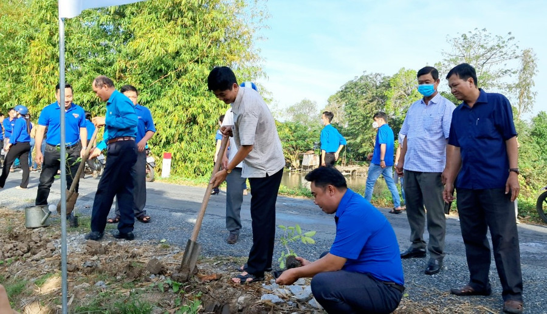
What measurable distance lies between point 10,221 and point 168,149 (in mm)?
10319

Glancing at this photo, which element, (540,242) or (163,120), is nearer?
(540,242)

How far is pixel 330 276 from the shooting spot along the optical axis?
9.37 ft

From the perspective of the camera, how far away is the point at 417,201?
183 inches

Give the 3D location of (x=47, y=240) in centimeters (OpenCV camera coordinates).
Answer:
(-274, 101, 530)

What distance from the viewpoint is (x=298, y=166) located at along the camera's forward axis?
30250 millimetres

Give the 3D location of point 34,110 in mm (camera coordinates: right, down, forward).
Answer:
(-10061, -1948, 18469)

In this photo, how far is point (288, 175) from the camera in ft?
87.6

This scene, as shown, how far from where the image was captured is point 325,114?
33.0 feet

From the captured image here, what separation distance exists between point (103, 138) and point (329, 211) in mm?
3494

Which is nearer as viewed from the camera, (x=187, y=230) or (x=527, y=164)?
(x=187, y=230)

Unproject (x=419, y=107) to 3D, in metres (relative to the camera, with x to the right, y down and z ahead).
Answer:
(1.56, -0.53, 4.68)

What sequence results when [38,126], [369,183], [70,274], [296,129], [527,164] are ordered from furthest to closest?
[296,129] > [527,164] > [369,183] > [38,126] > [70,274]

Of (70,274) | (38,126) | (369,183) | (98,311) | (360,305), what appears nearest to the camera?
(360,305)

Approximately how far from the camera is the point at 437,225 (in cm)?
435

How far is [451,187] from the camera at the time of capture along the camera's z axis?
4.07m

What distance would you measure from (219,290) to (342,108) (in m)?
38.0

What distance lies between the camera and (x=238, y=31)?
17188mm

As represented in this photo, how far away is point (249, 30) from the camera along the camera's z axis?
56.4 ft

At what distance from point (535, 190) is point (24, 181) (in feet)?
48.9

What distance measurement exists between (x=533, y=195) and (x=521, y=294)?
39.0 feet

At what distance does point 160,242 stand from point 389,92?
964 inches

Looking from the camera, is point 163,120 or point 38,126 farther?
point 163,120
